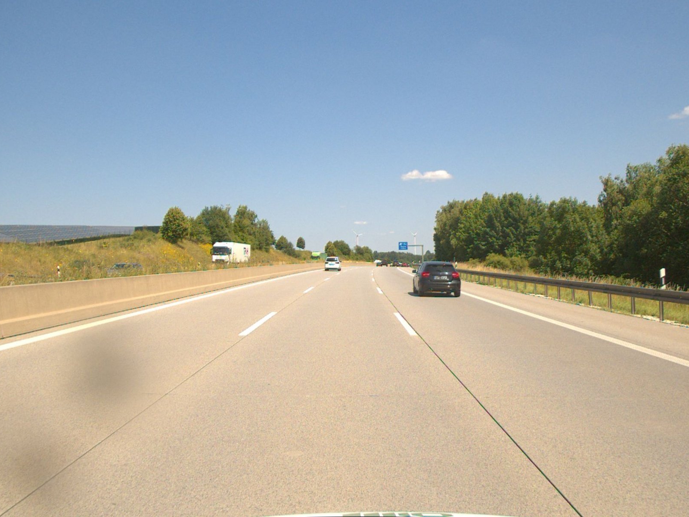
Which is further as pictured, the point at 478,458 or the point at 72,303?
the point at 72,303

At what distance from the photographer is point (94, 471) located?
4.94 metres

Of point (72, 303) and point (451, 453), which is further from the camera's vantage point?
point (72, 303)

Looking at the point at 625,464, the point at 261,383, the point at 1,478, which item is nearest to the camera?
the point at 1,478

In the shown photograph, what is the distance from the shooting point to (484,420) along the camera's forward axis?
6.63 meters

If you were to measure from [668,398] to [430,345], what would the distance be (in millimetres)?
5114

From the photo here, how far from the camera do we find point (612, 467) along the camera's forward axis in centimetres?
522

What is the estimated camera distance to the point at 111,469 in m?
5.07

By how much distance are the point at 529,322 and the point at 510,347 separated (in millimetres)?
5295

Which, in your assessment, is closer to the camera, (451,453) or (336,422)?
(451,453)

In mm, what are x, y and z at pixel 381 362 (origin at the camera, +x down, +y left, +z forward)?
(1476, -555, 10333)

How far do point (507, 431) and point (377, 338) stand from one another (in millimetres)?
7236

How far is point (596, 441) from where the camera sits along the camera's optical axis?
5.92 meters

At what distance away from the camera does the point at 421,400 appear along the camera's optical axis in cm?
756

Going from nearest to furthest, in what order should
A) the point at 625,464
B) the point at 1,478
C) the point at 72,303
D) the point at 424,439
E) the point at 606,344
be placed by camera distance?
the point at 1,478, the point at 625,464, the point at 424,439, the point at 606,344, the point at 72,303

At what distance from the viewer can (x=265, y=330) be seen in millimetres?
14808

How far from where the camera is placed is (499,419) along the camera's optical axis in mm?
6733

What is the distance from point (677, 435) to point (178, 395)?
16.7 ft

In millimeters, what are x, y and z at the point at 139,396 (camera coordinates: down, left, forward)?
(1423, 2213, 7578)

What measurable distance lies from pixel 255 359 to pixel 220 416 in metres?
3.76

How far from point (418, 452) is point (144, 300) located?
57.3ft

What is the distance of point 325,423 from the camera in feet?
21.3

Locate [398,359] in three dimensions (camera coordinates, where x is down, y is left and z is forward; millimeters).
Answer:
(1487, -826, 10721)
